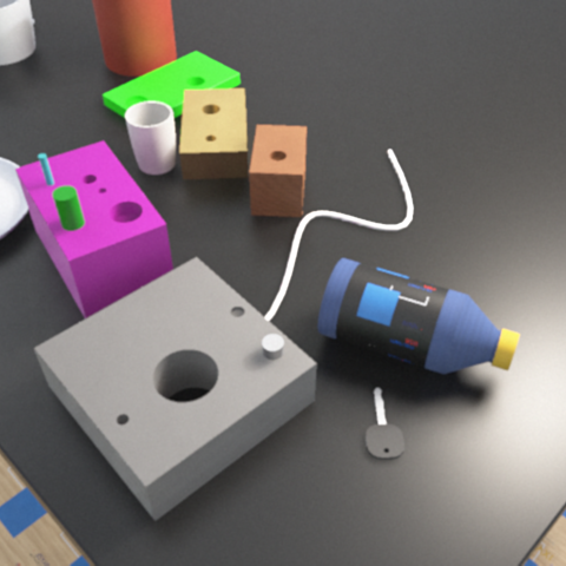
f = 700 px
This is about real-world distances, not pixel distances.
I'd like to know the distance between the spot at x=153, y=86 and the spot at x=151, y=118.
0.116 meters
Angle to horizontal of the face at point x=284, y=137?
0°
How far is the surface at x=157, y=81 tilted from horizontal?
0°
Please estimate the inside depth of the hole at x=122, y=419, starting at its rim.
0.007 meters
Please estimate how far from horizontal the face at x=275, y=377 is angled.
0°
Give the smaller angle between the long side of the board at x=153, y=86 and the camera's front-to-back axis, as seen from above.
44°
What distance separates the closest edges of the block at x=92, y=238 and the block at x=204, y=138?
0.073 meters
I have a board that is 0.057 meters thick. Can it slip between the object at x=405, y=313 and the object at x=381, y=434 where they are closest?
no
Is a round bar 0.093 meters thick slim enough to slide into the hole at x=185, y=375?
no
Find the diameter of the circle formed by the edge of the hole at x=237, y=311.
0.011 meters
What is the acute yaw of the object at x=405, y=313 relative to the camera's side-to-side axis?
23°
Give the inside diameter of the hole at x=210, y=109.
0.020 meters
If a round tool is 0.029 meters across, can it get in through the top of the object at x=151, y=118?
yes
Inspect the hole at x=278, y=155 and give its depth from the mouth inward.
0.008 meters
